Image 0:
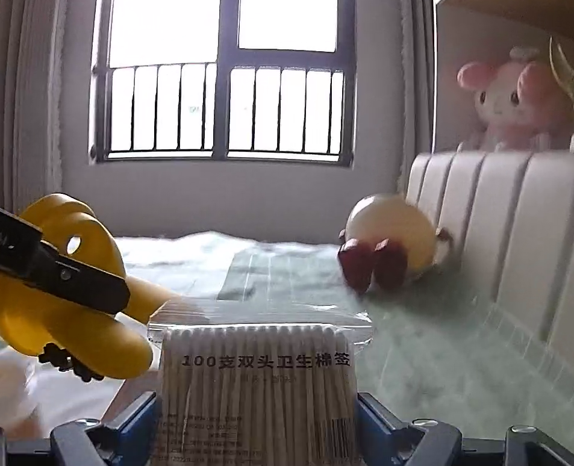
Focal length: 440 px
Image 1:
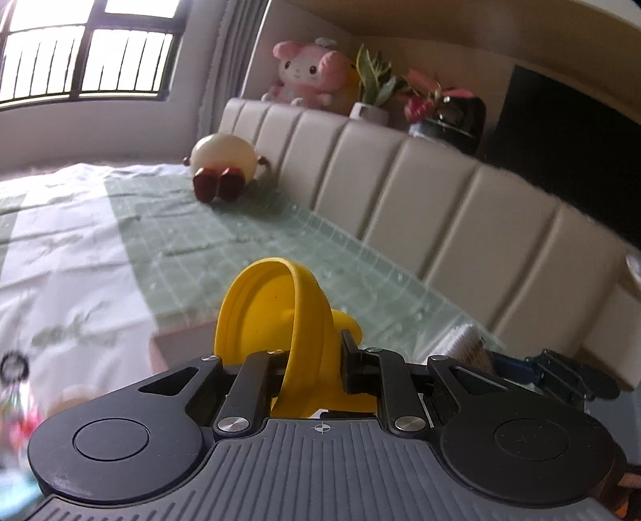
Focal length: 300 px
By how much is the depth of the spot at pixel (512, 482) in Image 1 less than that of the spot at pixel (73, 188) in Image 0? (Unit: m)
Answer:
2.25 meters
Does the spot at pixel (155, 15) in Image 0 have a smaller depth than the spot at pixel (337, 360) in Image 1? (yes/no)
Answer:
no
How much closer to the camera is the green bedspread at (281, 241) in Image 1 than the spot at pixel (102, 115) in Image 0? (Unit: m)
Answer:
1.57 meters
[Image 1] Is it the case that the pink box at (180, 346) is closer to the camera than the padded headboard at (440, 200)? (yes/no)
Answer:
yes
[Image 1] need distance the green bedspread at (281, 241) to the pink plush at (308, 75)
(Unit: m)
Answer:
0.87 meters
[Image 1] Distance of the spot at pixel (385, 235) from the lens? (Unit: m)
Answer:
0.69 meters
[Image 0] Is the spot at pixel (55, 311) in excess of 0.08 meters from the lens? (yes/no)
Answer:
yes
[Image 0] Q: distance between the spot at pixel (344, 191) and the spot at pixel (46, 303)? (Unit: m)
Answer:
2.18 meters
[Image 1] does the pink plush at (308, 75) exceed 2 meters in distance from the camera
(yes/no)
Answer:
no
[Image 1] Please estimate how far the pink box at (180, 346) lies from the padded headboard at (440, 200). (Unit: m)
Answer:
0.55 meters
